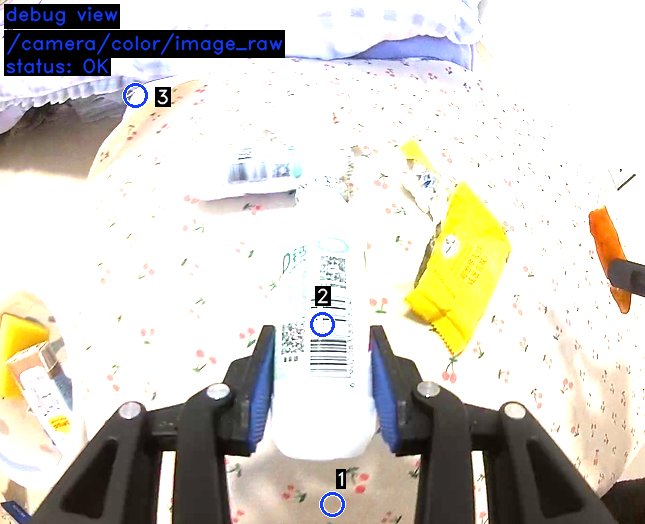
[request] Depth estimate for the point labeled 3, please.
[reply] 10.9 in.
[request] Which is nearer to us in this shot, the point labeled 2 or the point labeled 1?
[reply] The point labeled 2.
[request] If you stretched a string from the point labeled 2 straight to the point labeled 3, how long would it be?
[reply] 14.8 in.
